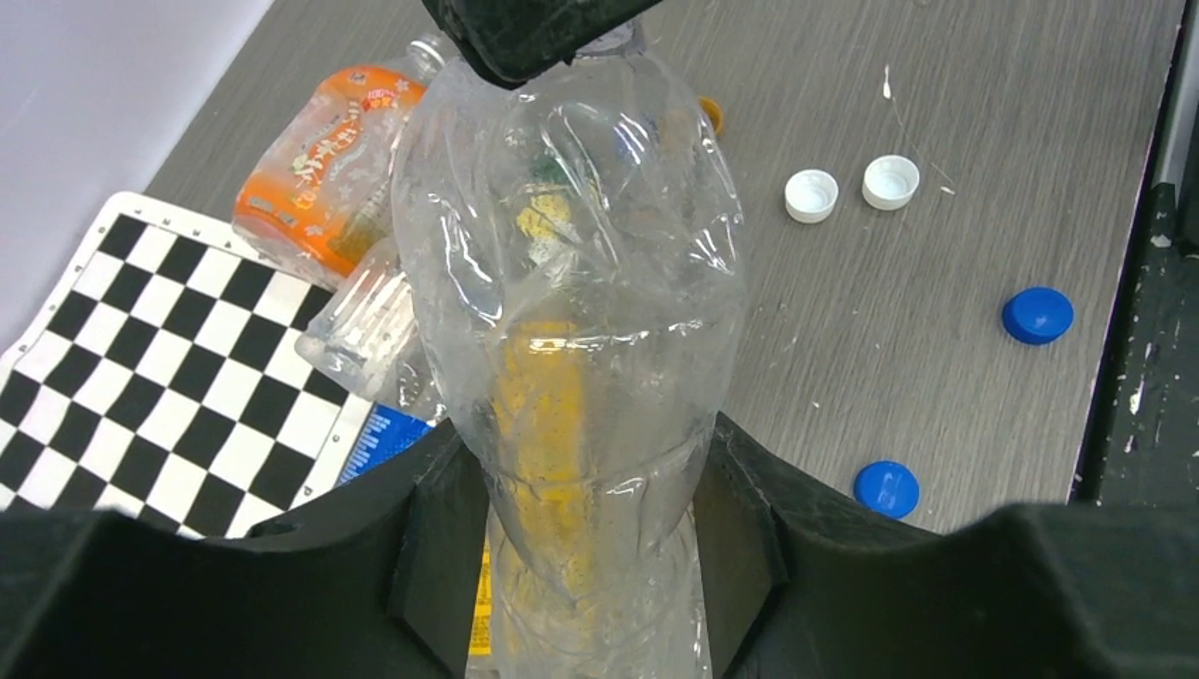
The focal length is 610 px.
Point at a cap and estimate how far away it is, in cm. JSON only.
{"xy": [1038, 311], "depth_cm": 32.4}
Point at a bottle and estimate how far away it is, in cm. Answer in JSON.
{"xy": [314, 204], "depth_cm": 39.0}
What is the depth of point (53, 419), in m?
0.458
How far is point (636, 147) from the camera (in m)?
0.088
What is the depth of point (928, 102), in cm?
39.4
